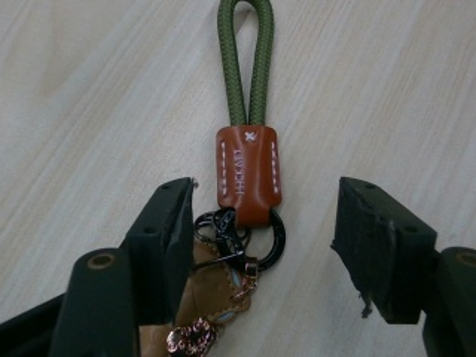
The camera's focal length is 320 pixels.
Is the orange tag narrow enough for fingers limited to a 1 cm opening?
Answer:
No
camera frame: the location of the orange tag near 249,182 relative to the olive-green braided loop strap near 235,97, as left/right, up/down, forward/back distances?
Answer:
0.5 cm to the right, 3.4 cm down, 1.1 cm back
